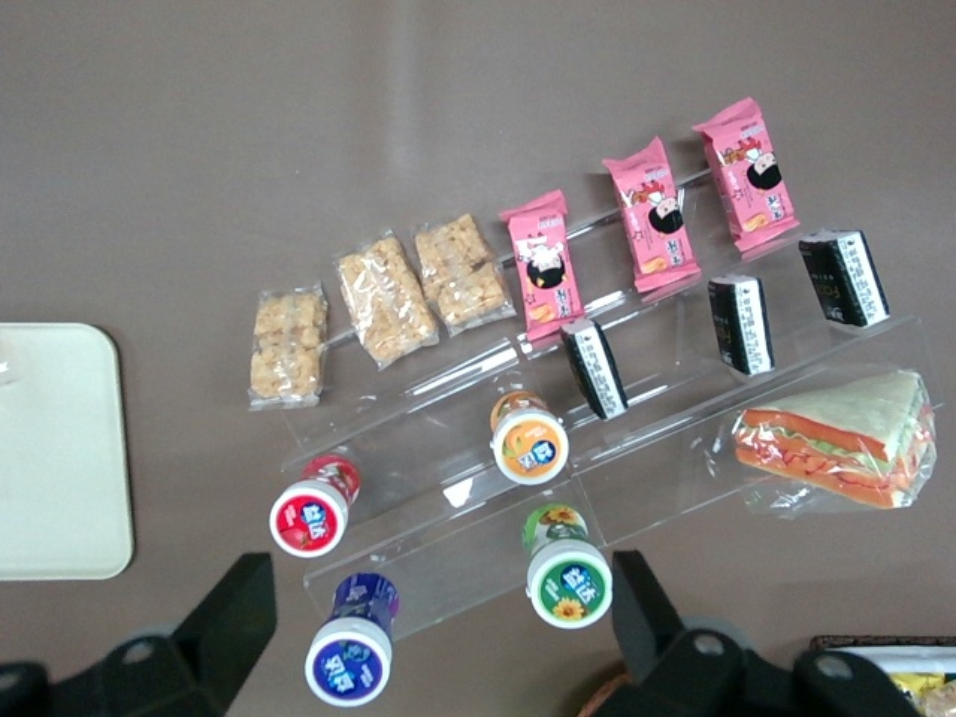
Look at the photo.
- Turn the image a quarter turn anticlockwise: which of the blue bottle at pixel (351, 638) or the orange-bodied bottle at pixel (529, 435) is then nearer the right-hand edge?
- the blue bottle
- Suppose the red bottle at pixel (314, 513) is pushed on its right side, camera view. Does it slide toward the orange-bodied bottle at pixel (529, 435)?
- no
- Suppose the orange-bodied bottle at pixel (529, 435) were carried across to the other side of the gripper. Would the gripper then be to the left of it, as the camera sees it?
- no
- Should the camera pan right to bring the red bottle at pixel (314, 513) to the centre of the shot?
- no
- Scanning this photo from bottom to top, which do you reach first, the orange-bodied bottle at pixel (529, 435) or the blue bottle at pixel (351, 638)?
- the blue bottle
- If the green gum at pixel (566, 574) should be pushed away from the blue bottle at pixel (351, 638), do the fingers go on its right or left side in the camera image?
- left
